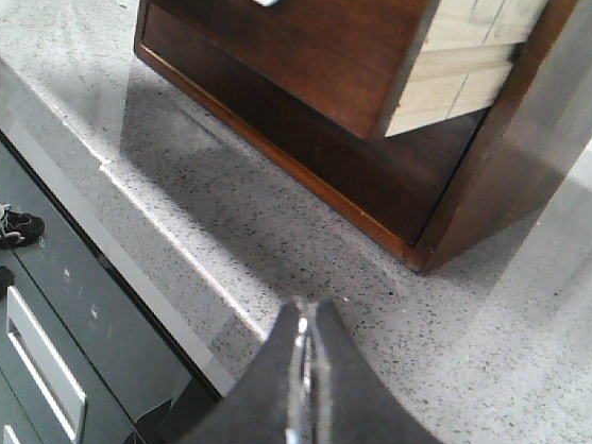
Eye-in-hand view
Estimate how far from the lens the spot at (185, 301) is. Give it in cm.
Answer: 29.3 centimeters
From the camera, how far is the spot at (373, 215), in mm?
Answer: 345 millimeters
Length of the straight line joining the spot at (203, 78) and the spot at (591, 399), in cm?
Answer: 35.7 centimeters
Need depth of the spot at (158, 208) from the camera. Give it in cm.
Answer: 31.3 centimeters
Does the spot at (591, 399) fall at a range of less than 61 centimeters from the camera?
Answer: Yes
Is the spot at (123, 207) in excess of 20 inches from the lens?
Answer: No
